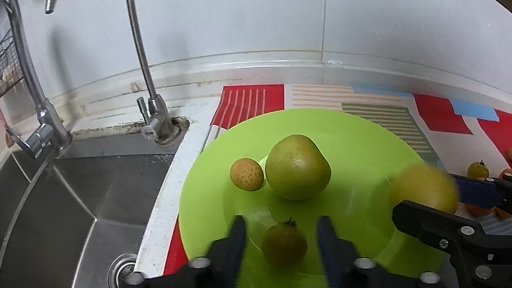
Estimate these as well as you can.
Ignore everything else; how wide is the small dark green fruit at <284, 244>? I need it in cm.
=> 3 centimetres
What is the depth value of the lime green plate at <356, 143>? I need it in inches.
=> 9 inches
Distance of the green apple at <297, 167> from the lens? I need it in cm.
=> 15 centimetres
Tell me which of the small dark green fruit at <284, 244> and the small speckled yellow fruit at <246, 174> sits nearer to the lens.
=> The small dark green fruit
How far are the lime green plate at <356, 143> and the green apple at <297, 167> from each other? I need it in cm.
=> 10 centimetres
